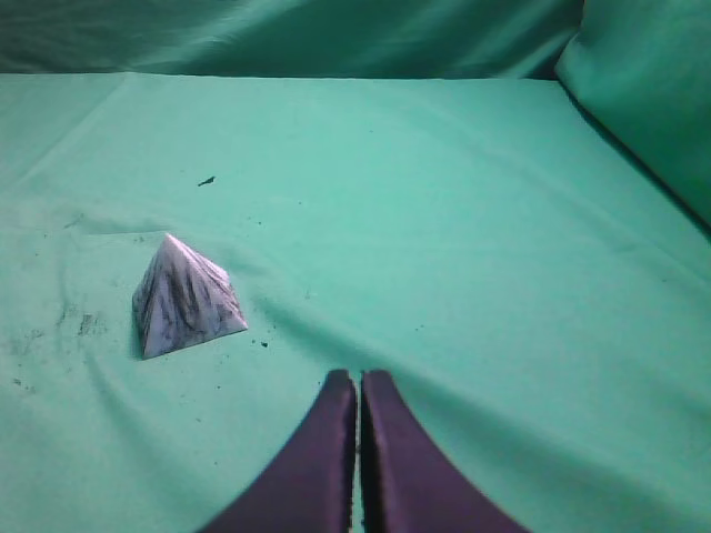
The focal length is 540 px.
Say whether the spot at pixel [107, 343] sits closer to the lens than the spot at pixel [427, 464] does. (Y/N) N
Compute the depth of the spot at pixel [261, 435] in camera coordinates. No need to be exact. 11 inches
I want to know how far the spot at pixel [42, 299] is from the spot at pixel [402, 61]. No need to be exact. 19 inches
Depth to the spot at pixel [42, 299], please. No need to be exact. 14 inches
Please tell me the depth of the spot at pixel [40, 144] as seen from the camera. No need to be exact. 21 inches
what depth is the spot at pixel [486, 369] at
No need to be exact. 12 inches
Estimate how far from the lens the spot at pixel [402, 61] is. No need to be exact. 27 inches
